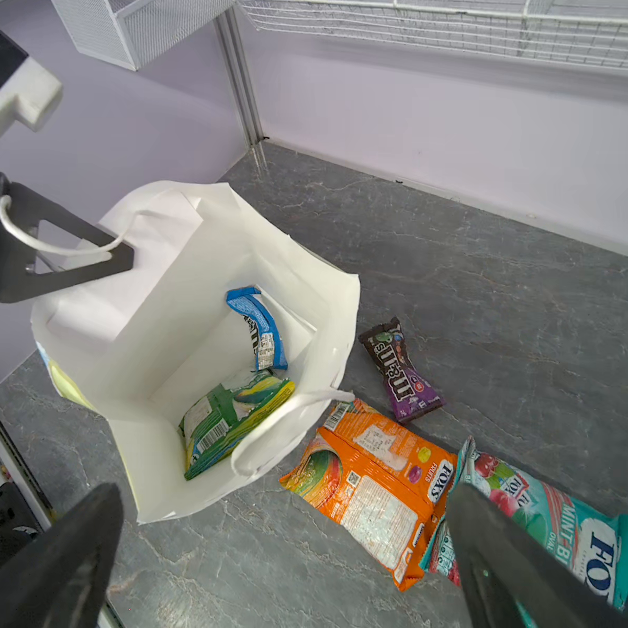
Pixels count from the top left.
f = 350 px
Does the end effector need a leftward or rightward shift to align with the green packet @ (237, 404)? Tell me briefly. Easy: left.
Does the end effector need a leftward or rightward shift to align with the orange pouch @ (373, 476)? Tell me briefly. Easy: right.
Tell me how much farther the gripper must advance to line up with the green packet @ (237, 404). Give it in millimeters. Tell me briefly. About 233 millimetres.
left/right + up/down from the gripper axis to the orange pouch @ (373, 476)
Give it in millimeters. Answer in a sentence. Go 95 millimetres right and 225 millimetres down.
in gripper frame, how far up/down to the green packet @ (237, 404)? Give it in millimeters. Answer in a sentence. The gripper should go 171 millimetres down.
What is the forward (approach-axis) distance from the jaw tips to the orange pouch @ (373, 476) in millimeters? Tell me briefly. 193 millimetres or so.
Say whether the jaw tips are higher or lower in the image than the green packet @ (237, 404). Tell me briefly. In the image, the jaw tips appear lower than the green packet @ (237, 404).
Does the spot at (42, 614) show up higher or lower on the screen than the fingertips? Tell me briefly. In the picture, the spot at (42, 614) appears lower than the fingertips.
